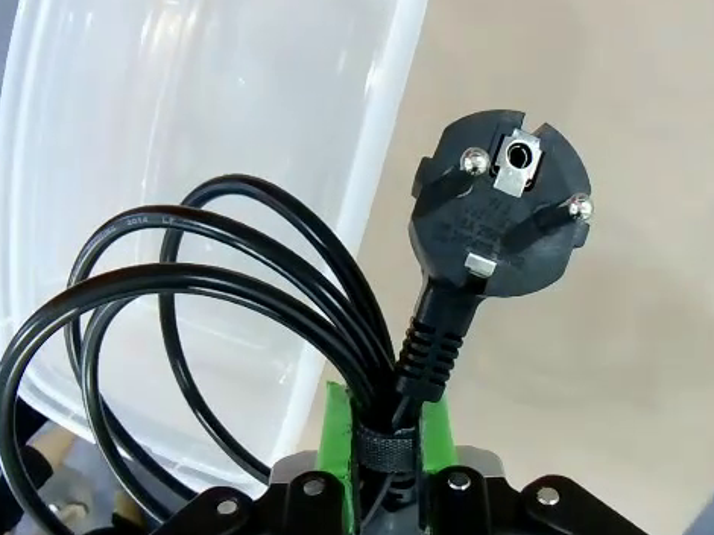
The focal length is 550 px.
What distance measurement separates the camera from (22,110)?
0.265 meters

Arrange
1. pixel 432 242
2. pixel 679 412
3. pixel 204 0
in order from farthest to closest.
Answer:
1. pixel 679 412
2. pixel 204 0
3. pixel 432 242

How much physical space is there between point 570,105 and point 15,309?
1.219ft

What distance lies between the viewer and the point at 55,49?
268 millimetres

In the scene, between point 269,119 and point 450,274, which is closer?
point 450,274

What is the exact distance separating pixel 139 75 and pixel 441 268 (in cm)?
30.6

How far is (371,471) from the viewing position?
136 millimetres

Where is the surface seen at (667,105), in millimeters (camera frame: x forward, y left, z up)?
(292, -190, 101)

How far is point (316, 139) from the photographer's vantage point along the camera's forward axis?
33.4cm

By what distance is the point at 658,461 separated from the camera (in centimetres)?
36.4

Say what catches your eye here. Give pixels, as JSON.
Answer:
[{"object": "coiled black power cord", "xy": [497, 208]}]

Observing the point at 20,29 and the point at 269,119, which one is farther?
the point at 269,119

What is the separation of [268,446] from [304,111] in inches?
10.22

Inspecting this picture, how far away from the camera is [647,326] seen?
1.103 feet

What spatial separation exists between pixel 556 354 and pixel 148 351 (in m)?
0.295

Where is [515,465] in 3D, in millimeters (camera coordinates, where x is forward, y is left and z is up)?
(388, -119, -151)

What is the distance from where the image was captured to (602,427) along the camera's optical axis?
36.5 centimetres

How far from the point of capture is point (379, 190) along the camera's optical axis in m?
0.347
